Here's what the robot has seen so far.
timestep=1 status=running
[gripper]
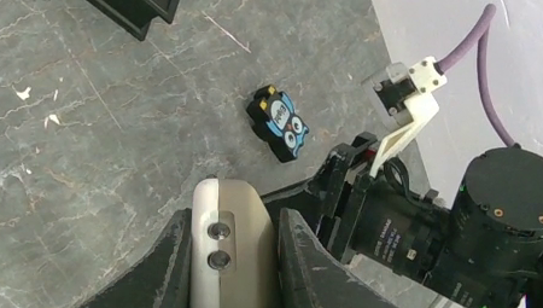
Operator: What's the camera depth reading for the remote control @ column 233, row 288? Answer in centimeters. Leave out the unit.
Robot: 11.2
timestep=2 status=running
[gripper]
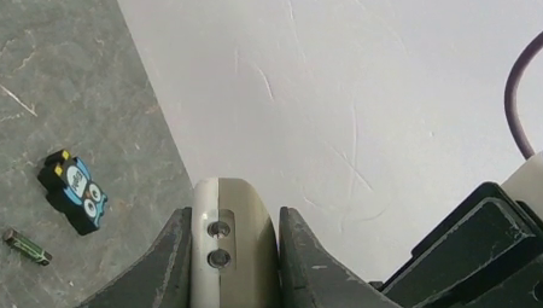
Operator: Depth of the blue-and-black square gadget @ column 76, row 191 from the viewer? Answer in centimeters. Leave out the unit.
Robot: 44.8
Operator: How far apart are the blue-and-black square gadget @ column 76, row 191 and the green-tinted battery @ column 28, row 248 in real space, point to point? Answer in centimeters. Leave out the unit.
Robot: 8.0
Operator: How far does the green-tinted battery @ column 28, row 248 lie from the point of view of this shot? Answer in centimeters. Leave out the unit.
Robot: 37.8
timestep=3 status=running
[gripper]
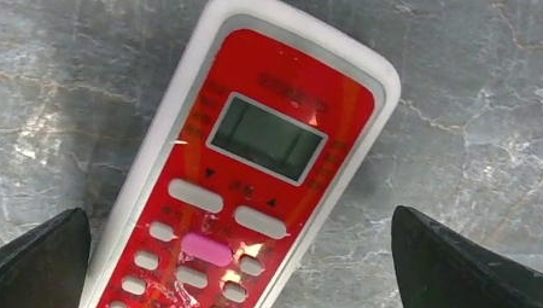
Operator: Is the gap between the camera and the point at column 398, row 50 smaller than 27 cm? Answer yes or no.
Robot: Yes.
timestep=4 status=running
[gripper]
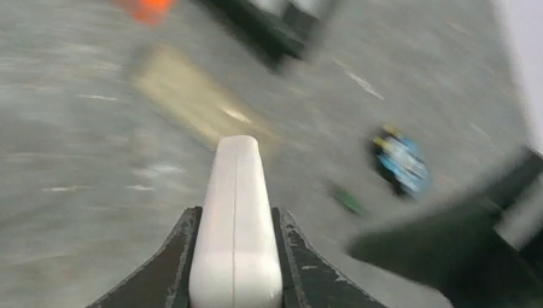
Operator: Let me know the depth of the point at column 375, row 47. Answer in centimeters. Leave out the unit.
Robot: 61.6
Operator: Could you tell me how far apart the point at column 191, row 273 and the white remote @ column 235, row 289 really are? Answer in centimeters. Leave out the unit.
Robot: 0.9
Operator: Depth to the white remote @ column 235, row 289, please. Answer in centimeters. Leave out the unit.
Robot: 9.0
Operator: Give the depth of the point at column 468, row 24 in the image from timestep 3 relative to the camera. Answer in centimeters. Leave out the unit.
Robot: 14.4
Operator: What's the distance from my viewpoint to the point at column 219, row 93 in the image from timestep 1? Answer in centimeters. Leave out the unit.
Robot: 48.2
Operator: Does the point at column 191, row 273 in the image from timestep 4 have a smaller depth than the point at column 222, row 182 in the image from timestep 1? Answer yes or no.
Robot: Yes.
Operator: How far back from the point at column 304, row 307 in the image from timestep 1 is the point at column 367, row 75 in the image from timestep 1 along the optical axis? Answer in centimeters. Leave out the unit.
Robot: 64.9
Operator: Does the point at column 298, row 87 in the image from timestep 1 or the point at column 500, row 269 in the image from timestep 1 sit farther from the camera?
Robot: point at column 298, row 87 in the image from timestep 1
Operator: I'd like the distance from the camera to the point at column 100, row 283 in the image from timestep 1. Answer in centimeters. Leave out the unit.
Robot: 34.5
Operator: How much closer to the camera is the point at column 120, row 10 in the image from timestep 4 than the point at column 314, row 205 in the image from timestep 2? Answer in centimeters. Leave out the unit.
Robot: 40.2
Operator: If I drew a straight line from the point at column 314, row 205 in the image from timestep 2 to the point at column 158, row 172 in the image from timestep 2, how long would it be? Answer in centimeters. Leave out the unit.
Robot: 25.6
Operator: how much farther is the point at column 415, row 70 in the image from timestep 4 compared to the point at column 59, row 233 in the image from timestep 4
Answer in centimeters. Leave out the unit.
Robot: 30.8
